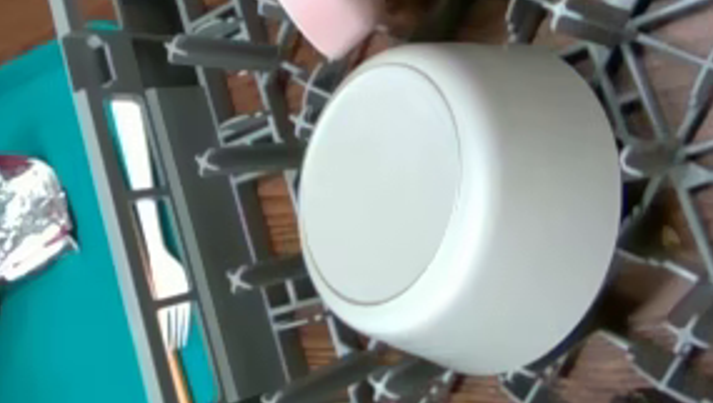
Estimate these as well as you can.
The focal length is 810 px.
The estimated depth of the surface at <293, 371> from the camera is 43 centimetres.
The depth at the surface at <76, 351> is 54 centimetres.
Relative to the camera, the surface at <371, 219> sits at a depth of 27 centimetres.
From the lens, the surface at <669, 198> is about 34 centimetres away.
The surface at <661, 36> appears at a camera distance of 34 centimetres.
From the lens, the surface at <494, 276> is about 25 centimetres away.
Measured from the camera, the surface at <211, 131> is 43 centimetres away.
